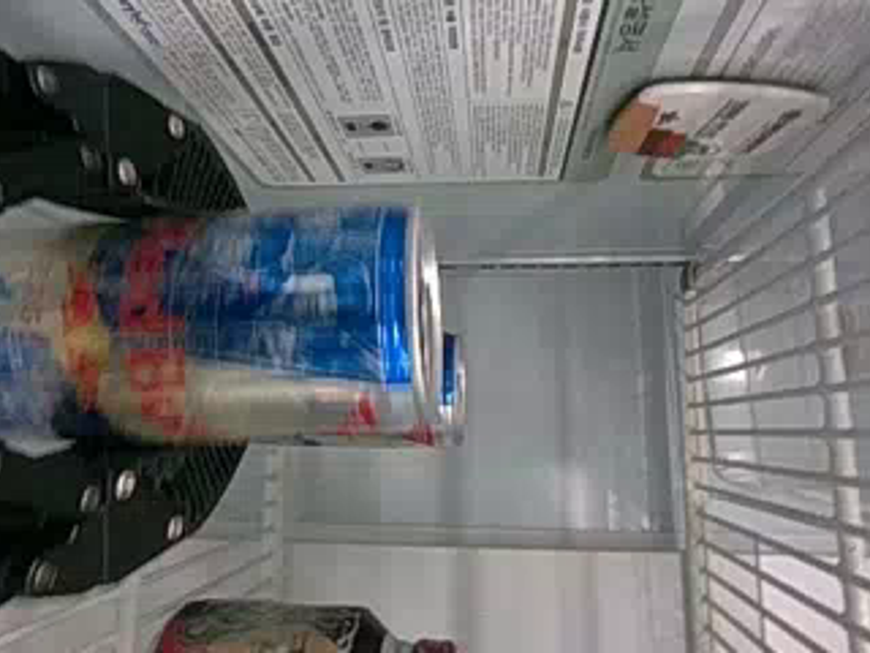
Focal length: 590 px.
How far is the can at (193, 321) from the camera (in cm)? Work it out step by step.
Physical span ≈ 5.1 cm
Edges: (188, 221), (200, 438)
Apparent span = √((200 − 188)² + (438 − 221)²) = 217 px
Depth = focal length × physical span / apparent span = 590 × 5.1 / 217 = 13.9 cm
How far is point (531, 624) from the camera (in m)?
0.378
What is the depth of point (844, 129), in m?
0.214
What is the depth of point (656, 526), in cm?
39.8
